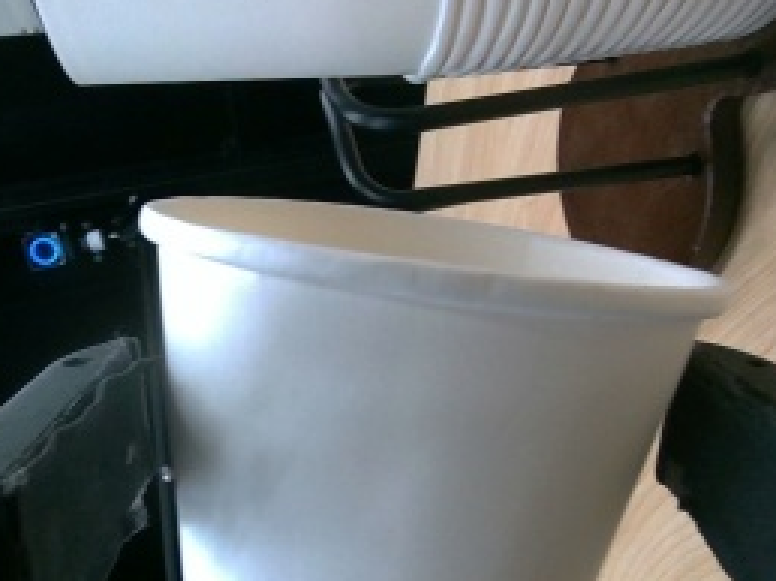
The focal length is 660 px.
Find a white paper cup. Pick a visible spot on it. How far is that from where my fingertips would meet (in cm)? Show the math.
Where the fingertips would meet: at (401, 377), depth ≈ 11.2 cm
White paper cup: at (425, 362), depth ≈ 5.6 cm
Ahead = object depth − fingertip depth = 5.6 − 11.2 = -5.6 cm
Right of the fingertips ≈ -0.2 cm
Down from the fingertips ≈ -0.5 cm
Total distance = √(ahead² + right² + down²) = √((-5.6)² + (-0.2)² + (-0.5)²) = 5.6 cm
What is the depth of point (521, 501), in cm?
6.4
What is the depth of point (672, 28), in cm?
17.0
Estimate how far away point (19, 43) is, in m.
1.16
